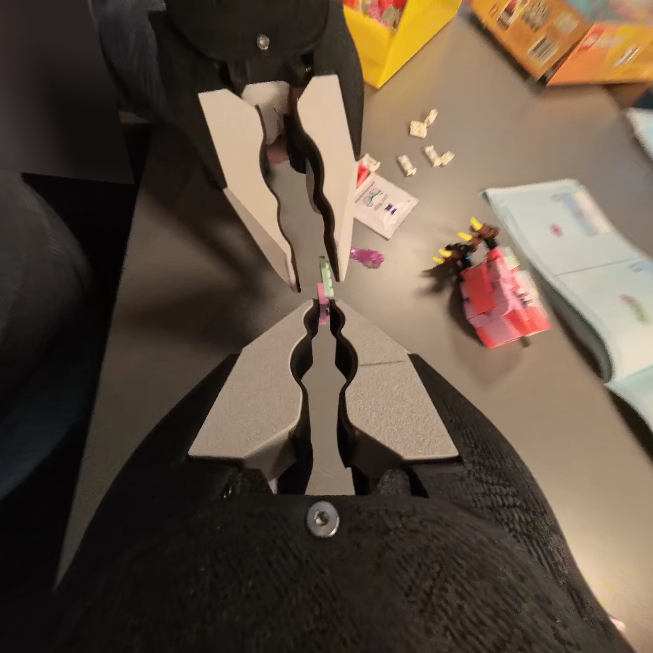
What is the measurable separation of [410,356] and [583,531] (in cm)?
18.7

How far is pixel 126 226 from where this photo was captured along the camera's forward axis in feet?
0.936

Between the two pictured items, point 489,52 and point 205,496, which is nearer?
point 205,496

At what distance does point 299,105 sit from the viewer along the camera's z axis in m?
0.137

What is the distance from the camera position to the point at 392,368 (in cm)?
9.0

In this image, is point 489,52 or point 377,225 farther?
point 489,52

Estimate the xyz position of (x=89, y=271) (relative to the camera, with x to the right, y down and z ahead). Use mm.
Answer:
(-197, -45, 230)

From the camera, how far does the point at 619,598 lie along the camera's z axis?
15.8cm

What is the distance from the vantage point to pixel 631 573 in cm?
16.4

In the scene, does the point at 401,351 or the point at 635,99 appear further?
the point at 635,99

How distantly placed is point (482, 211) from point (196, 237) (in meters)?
0.253

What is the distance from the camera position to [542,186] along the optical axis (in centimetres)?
28.9

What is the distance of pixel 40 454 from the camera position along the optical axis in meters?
0.198

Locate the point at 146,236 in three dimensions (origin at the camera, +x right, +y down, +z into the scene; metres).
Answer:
(-0.126, -0.063, 0.195)

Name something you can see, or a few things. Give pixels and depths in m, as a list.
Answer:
- light green strip plate [327, 278]: 0.152 m
- pink square plate [323, 307]: 0.138 m

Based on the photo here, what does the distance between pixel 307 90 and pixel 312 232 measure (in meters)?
0.094

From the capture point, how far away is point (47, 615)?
0.543ft

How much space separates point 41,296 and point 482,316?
0.292m
